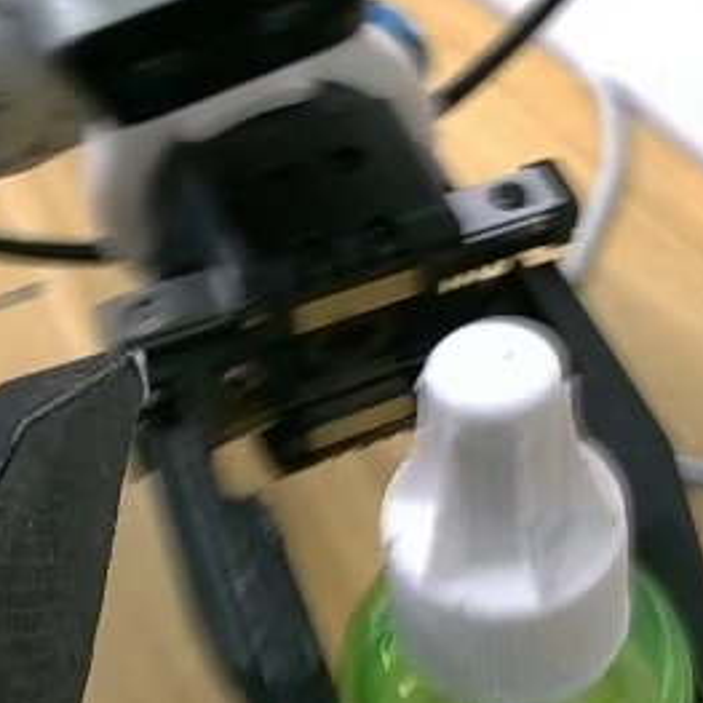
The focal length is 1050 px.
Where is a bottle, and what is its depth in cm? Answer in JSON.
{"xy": [514, 664], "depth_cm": 10.9}
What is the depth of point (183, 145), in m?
0.16
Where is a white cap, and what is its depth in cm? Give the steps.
Location: (503, 511)
Opposite edges: (384, 531), (623, 503)
Span in pixels = sqrt((623 - 384)**2 + (531 - 503)**2) = 241 px
True span ~ 2.6 cm
Depth = focal length * true span / span in pixels = 1050 * 2.6 / 241 = 11.3 cm
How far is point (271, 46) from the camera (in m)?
0.14
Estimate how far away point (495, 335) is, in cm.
10.2
